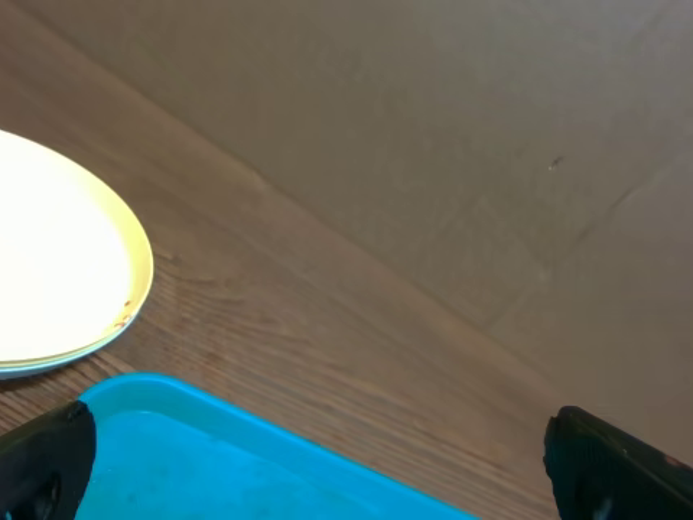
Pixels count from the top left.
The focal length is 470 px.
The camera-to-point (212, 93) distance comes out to 57.6 cm.
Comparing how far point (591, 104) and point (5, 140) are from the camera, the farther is point (591, 104).
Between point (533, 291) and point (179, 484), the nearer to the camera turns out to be point (179, 484).
